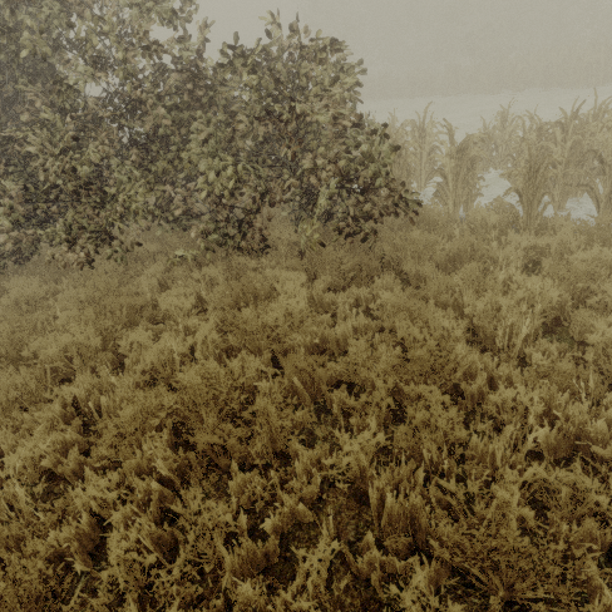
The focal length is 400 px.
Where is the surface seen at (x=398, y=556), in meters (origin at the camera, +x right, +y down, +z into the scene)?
(0.60, 1.66, 2.74)

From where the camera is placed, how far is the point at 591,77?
19213 mm

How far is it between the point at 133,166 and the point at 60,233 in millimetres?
1701

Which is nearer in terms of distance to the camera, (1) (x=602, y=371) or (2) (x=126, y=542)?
(2) (x=126, y=542)

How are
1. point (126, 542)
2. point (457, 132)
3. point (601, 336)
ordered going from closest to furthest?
1. point (126, 542)
2. point (601, 336)
3. point (457, 132)

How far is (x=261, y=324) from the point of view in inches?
192

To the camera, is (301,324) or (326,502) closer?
(326,502)

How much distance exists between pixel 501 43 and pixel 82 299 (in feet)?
108

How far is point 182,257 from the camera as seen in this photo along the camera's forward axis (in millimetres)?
7582

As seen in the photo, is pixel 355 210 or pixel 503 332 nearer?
pixel 503 332

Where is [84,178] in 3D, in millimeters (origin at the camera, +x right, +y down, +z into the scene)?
(-3329, -1910, 5768)

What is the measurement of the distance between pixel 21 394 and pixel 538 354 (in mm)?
5797

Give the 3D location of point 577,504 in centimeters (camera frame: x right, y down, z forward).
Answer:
(174, 128, 273)

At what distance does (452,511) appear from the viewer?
2987 mm

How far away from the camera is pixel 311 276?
632 cm

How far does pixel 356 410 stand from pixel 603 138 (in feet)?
19.5

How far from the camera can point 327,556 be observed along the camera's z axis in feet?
8.38

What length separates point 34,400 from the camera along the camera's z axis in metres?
4.59

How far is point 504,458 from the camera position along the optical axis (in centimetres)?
310

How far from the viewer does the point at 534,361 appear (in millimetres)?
3825

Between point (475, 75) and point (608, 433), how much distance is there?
27187 mm

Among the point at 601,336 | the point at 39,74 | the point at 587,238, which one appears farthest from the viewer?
the point at 39,74
